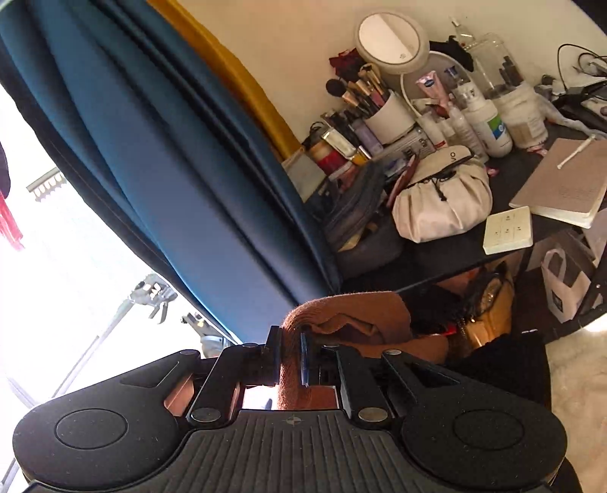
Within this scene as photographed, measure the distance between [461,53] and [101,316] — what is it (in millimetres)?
2213

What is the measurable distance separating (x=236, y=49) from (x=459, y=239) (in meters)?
1.021

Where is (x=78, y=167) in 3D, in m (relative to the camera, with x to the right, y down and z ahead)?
(-0.314, -0.144, 0.318)

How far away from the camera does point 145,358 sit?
1574 mm

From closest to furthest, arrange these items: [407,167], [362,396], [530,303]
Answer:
1. [362,396]
2. [407,167]
3. [530,303]

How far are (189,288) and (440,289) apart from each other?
0.689m

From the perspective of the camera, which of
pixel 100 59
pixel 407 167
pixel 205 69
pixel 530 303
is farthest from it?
pixel 530 303

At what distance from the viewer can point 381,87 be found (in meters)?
0.590

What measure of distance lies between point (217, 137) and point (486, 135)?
1.933ft

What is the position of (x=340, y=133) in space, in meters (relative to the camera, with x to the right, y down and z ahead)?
(0.136, -0.354, 0.708)

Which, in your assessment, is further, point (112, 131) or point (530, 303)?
point (530, 303)

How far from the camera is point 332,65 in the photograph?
72.0 cm

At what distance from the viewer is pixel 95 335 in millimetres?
1521

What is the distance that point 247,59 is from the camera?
0.866m

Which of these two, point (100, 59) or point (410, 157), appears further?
point (410, 157)

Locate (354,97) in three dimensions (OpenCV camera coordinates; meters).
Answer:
(0.162, -0.419, 0.617)

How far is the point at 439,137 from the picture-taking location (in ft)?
1.911

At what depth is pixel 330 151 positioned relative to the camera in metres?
0.722

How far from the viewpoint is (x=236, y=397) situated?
2.65 inches

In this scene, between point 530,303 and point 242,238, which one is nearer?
point 242,238

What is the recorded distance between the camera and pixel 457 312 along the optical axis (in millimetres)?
683

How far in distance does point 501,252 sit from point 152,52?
68.1 cm

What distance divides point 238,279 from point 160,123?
29.3 cm
